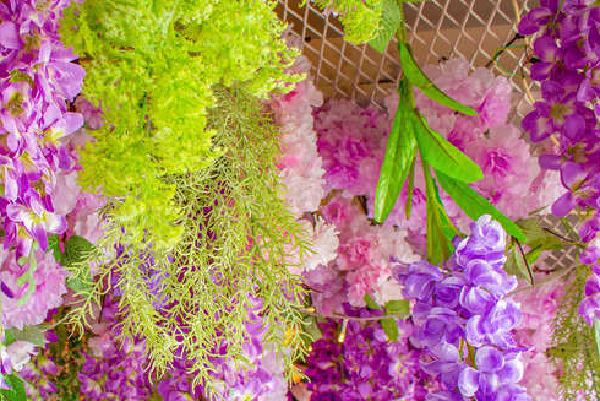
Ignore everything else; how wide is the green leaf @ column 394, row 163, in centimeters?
Approx. 3.5 centimeters.

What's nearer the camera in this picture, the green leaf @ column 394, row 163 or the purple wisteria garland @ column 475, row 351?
The purple wisteria garland.

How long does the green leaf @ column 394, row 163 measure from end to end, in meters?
Approx. 0.152 meters.

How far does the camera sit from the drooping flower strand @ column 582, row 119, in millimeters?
Approx. 989 millimeters.

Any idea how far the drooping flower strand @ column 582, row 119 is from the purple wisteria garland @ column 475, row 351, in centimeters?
Approx. 30.7 centimeters.

